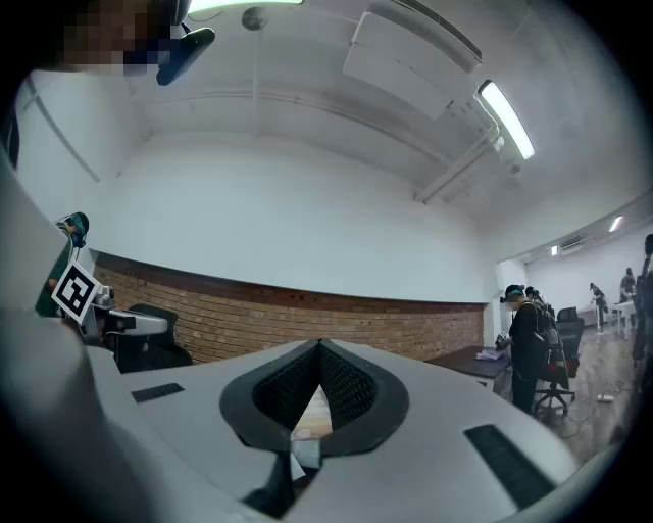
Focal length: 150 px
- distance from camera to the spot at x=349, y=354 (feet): 0.3
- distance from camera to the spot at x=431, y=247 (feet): 5.7
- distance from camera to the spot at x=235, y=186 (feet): 4.0
